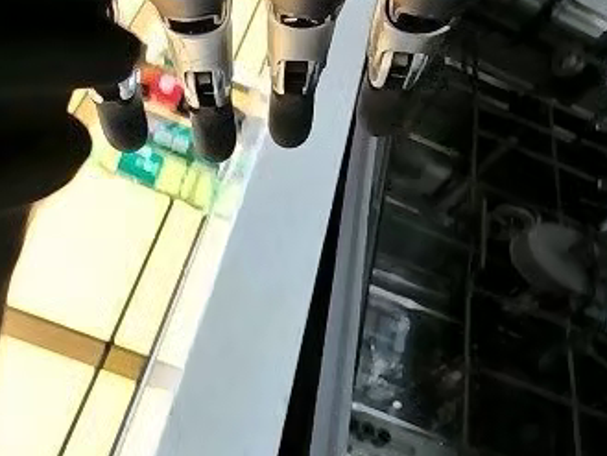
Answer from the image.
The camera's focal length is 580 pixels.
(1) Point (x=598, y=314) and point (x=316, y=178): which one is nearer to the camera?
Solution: Point (x=316, y=178).
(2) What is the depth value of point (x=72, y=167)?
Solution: 65 mm.
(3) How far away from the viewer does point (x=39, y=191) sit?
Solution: 61 mm.
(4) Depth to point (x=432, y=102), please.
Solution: 552 mm.
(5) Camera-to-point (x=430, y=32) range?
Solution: 137 mm.
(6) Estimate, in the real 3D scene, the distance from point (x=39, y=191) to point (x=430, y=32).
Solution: 101 mm.
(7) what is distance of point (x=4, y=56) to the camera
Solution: 52 mm.
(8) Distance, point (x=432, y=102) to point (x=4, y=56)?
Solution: 526 mm.
